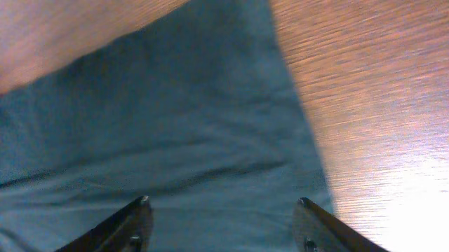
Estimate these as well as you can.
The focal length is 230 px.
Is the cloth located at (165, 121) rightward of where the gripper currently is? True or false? False
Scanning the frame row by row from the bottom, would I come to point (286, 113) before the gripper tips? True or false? False
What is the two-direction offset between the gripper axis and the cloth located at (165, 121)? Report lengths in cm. 5.9 centimeters to the left, 2.2 centimeters down
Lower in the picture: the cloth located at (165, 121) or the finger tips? The finger tips
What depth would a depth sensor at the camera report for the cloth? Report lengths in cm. Around 23.4 centimeters
